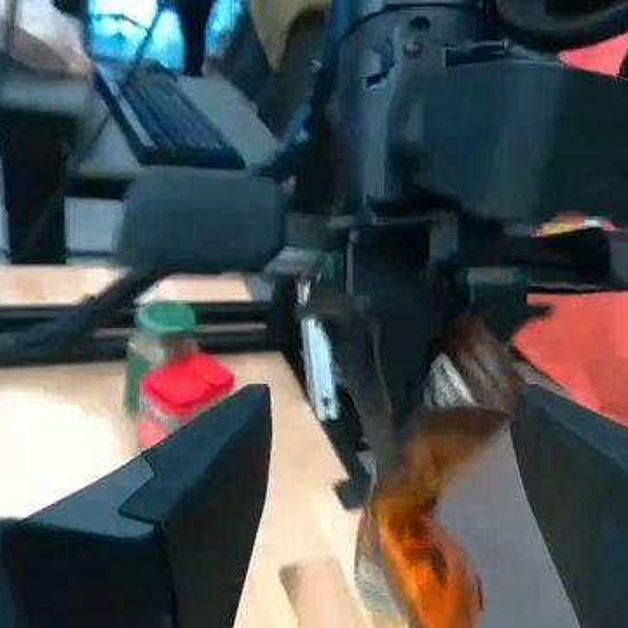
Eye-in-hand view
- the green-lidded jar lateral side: left
